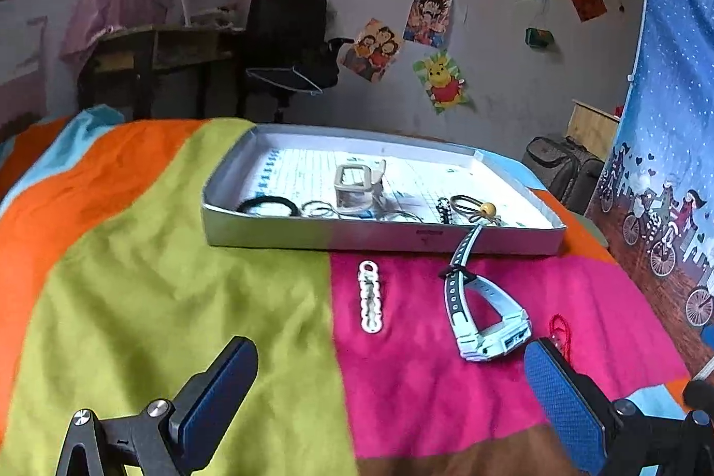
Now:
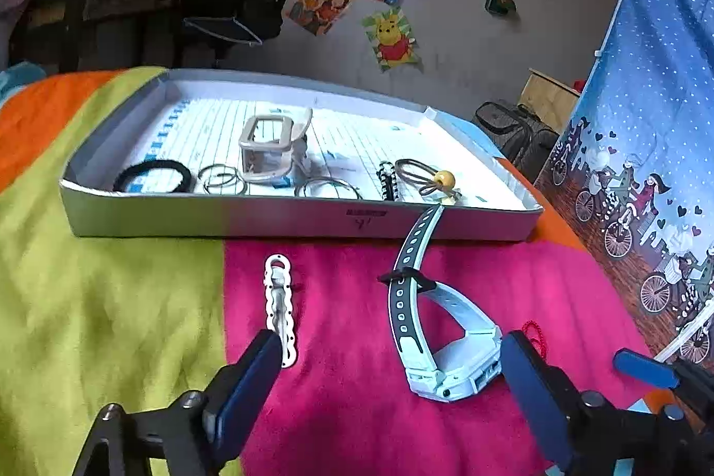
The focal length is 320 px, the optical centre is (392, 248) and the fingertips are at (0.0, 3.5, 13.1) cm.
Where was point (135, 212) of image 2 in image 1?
[263, 228]
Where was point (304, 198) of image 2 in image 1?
[385, 222]
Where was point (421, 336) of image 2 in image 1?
[467, 311]
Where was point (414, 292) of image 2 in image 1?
[462, 282]
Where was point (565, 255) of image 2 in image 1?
[591, 265]
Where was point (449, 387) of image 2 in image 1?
[486, 346]
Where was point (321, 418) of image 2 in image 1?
[397, 365]
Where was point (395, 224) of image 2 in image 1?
[450, 240]
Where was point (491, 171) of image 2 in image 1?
[527, 201]
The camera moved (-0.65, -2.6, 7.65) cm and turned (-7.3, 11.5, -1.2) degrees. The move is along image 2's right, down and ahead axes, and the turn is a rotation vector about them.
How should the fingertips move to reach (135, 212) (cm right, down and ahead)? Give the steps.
Same point in image 1: (263, 228)
Lens distortion: too large to triangulate
Depth ≈ 12.2 cm
Right of the camera ≈ -13.0 cm
Down from the camera ≈ -1.9 cm
From the fingertips = (right, down, depth) - fingertips = (-13.0, -1.9, 12.2) - (0.0, 3.5, 13.1) = (-13.0, -5.4, -0.9) cm
Between the fingers? no
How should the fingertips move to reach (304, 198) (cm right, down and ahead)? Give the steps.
Same point in image 1: (385, 222)
Lens distortion: too large to triangulate
Depth ≈ 15.6 cm
Right of the camera ≈ -4.4 cm
Down from the camera ≈ -2.6 cm
From the fingertips = (right, down, depth) - fingertips = (-4.4, -2.6, 15.6) - (0.0, 3.5, 13.1) = (-4.4, -6.1, 2.5) cm
Between the fingers? no
